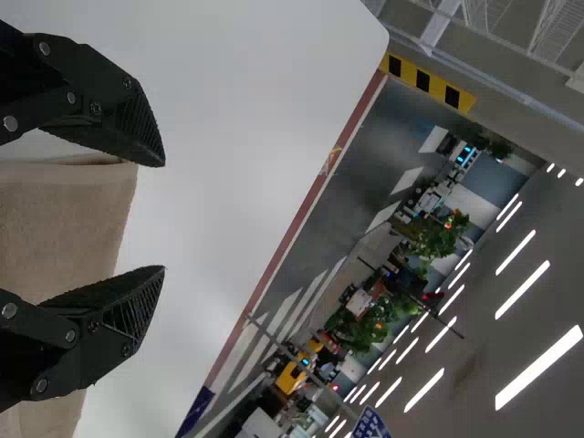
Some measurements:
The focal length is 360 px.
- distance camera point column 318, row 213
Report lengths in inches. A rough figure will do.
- 150 inches
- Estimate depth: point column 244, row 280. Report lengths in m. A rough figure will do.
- 0.72 metres
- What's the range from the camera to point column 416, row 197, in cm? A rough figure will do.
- 955 centimetres
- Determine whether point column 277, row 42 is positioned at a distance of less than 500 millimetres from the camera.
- yes
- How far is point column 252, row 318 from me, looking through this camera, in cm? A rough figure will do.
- 393 centimetres
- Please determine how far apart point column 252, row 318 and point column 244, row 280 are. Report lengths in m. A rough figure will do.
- 3.37 metres
